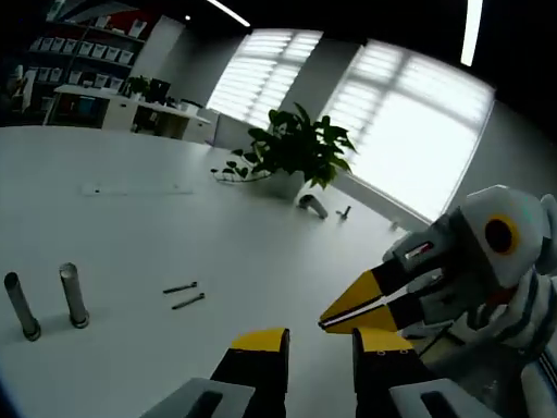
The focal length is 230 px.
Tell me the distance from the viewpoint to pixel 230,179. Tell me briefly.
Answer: Estimated at 81 cm.
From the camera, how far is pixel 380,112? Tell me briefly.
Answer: The camera is 226 cm from pixel 380,112.
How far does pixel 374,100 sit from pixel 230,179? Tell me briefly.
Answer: Around 225 cm.
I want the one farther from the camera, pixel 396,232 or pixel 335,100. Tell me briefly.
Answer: Pixel 335,100, I'd say.
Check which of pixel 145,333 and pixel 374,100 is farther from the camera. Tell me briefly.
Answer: pixel 374,100
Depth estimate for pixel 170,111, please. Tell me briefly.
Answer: Looks like 274 cm.
